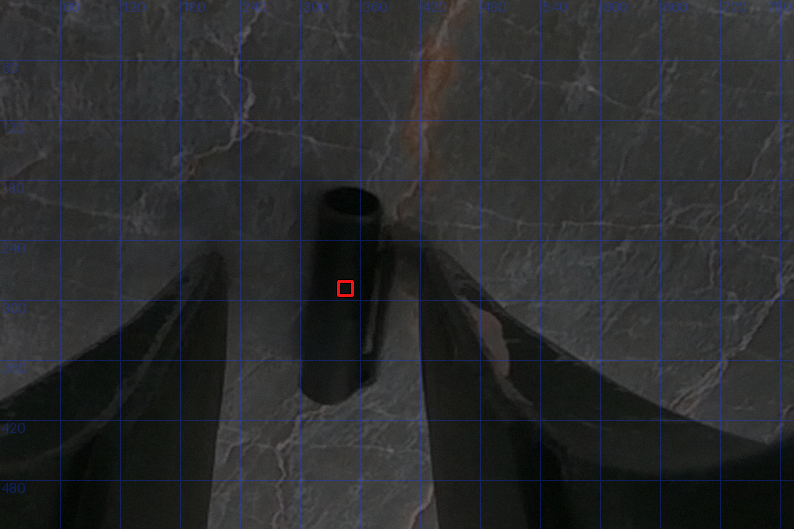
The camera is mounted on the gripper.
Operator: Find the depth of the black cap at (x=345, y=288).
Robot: Depth: 0.150 m.
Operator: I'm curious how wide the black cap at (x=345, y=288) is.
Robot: Around 0.015 m, I'd say.
